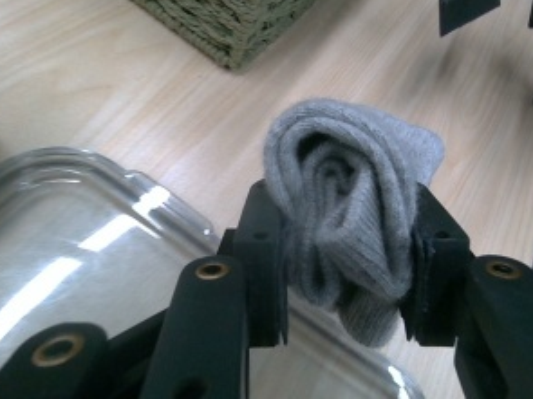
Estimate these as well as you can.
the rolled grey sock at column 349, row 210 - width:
0.030 meters.
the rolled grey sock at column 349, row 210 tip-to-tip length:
0.046 meters.
